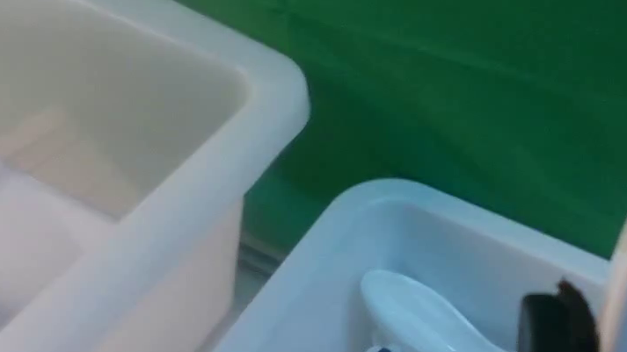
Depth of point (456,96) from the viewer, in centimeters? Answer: 32.0cm
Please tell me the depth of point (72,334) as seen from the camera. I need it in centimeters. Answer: 26.3cm
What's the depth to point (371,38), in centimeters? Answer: 32.8cm
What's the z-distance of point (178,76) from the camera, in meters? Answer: 0.363m
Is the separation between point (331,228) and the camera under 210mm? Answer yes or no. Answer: no
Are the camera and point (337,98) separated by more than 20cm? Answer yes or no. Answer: yes
